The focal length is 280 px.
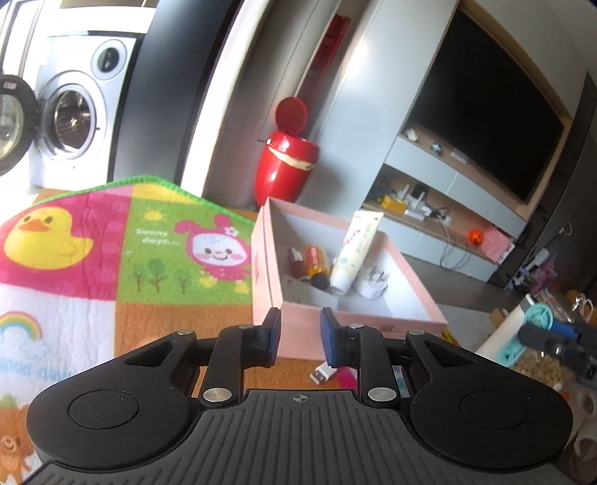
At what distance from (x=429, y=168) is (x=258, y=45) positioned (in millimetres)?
1319

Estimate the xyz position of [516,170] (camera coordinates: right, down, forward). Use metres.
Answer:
(1.876, -0.649, 1.782)

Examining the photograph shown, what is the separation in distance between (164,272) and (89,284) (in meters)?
0.08

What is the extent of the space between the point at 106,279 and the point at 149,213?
13.9 cm

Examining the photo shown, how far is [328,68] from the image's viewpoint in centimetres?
150.1

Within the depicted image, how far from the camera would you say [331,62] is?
4.864 ft

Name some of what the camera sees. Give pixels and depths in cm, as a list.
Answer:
- mat (131, 262): 26.1 cm
- white plug (372, 285): 36.8 cm
- pink box (298, 332): 22.5 cm
- cream tube (355, 250): 34.3 cm

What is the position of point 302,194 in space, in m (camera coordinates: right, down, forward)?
(0.023, -0.316, 1.697)

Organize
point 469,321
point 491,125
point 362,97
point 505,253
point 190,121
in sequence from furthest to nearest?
point 505,253, point 491,125, point 362,97, point 190,121, point 469,321

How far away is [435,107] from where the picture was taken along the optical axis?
1.49 meters

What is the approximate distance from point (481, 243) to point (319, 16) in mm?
2393

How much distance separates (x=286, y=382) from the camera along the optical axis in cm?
22.2

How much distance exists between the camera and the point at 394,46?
4.020ft

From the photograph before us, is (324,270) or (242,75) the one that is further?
(242,75)

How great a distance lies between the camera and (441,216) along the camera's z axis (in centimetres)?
219.1

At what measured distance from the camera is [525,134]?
5.274 feet

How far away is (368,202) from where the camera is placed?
1842 mm
